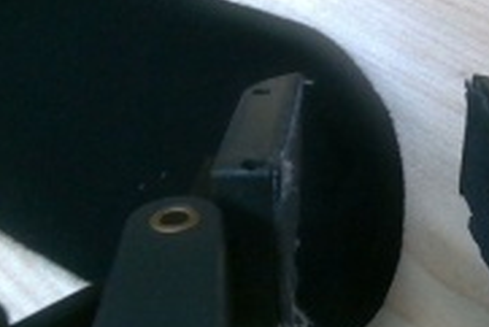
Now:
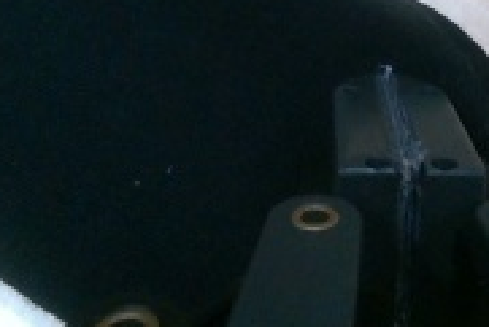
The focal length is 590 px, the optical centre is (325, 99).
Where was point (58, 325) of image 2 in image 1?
out of view
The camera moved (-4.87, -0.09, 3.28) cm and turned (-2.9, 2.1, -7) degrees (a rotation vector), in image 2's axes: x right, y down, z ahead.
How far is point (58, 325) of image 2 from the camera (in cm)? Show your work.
Same point in image 1: out of view, so can't triangulate
Estimated depth ≈ 9.1 cm
